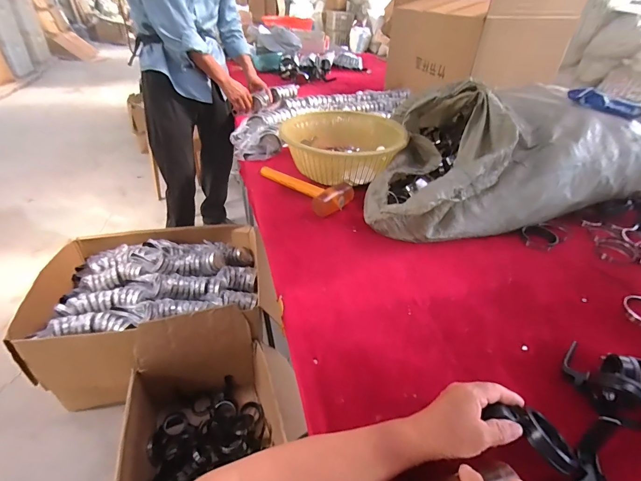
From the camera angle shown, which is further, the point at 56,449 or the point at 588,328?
the point at 56,449

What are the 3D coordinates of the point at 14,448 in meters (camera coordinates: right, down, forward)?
(-1.013, 0.688, 1.105)

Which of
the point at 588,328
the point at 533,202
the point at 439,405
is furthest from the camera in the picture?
the point at 533,202

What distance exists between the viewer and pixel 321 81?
7.223ft

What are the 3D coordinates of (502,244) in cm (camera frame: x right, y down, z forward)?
(41.2, 0.9, 75.5)

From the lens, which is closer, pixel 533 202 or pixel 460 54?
pixel 533 202

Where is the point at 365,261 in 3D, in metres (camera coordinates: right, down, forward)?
(0.095, 0.045, 0.701)

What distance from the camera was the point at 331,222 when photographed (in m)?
0.805

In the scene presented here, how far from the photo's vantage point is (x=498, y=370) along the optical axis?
50.1cm

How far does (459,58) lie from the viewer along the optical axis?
143.7 centimetres

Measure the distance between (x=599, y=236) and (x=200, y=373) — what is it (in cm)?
120.6

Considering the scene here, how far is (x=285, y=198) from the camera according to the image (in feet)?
2.883

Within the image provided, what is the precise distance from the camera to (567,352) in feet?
1.684

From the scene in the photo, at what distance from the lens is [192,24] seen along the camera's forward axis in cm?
125.9

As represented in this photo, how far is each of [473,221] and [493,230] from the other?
0.061m

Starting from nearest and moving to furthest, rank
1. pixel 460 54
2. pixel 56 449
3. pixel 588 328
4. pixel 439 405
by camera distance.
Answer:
pixel 439 405 < pixel 588 328 < pixel 56 449 < pixel 460 54

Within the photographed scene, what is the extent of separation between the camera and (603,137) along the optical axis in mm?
940

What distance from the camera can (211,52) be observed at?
4.709 feet

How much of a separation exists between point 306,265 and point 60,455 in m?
1.176

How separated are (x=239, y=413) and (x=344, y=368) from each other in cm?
79.6

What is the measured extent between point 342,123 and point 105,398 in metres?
1.320

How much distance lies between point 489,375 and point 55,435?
1410 millimetres

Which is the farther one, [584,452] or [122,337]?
[122,337]
